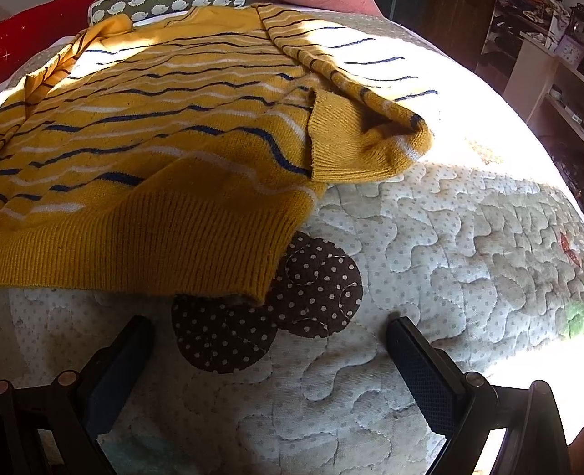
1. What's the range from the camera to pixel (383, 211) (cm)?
Pixel (383, 211) sits about 14.0 centimeters away.
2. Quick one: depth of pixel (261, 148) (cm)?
12.3 centimeters.
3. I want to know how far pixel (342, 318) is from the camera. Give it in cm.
Roughly 10.4 centimeters from the viewpoint.
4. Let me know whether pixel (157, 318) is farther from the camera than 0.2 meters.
No.
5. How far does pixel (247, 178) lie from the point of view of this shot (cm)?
Approximately 11.7 centimeters.
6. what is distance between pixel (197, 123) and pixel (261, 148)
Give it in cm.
Just about 6.2 centimeters.
